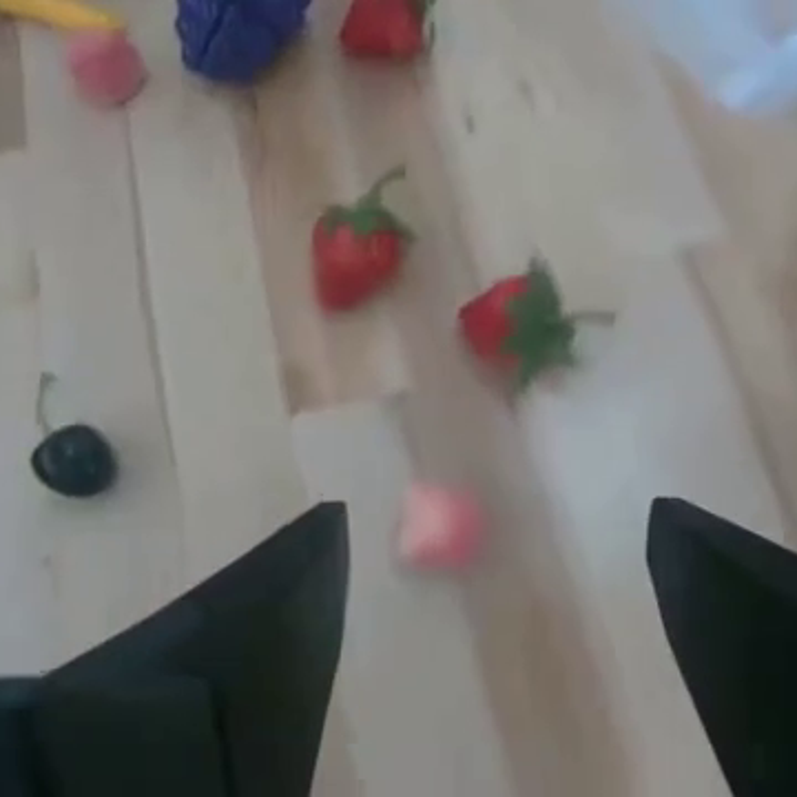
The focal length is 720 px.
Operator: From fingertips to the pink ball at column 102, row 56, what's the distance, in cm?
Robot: about 28.1 centimeters
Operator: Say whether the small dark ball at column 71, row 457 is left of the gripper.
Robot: yes
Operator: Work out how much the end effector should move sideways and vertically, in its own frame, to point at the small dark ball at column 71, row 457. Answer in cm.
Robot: left by 13.1 centimeters, down by 4.6 centimeters
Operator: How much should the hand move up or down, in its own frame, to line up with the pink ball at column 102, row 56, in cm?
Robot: up by 8.6 centimeters
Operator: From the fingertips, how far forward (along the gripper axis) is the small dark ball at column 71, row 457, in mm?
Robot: about 123 millimeters
